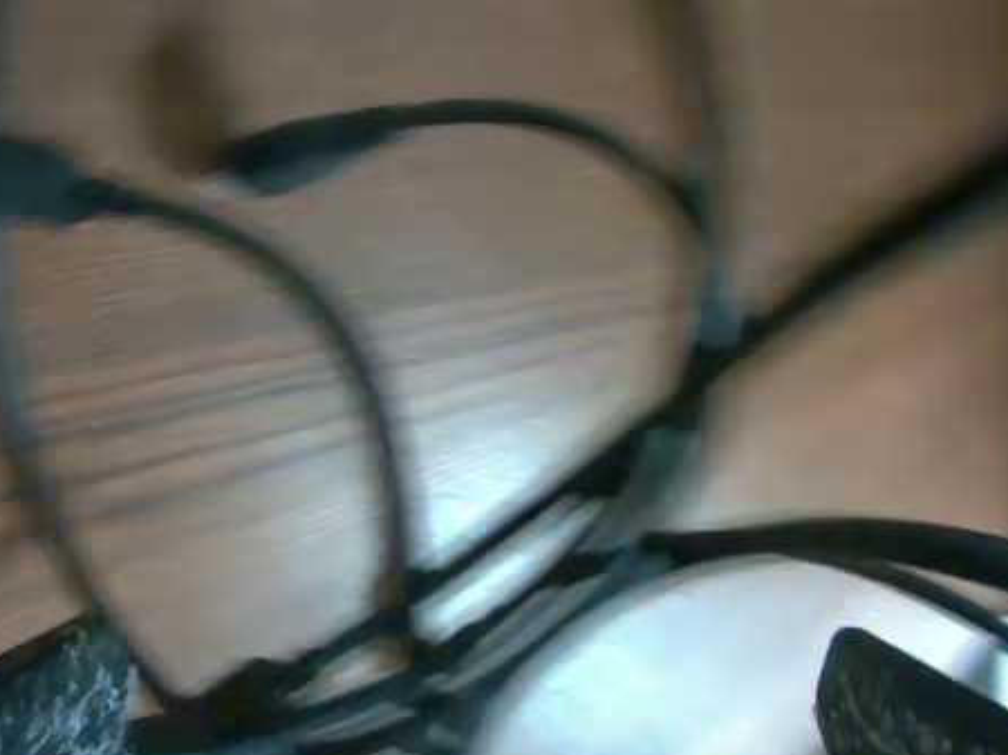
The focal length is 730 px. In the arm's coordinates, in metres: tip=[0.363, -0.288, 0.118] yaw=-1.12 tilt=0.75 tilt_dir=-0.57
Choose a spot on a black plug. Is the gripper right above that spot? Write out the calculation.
Black plug: at (294, 153)
Where the gripper would land: (185, 491)
Offset right in the image ≈ 0.031 m
Offset up in the image ≈ 0.093 m
Image right, in the arm's axes = (cos(yaw), sin(yaw)) = (cos(-1.12), sin(-1.12)) = (0.436, -0.900)
Image up, in the arm's axes = (-sin(yaw), cos(yaw)) = (0.900, 0.436)
Move = offset right * image right + offset up * image up = 0.031 * (0.436, -0.900) + 0.093 * (0.900, 0.436) = (0.097, 0.013) m
New position = tip + move = (0.363, -0.288) + (0.097, 0.013) = (0.460, -0.275) m
Distance to move = sqrt(0.097^2 + 0.013^2) = 0.098 m
Lined up (within 0.02 m)? 0.098 >= 0.02, so no
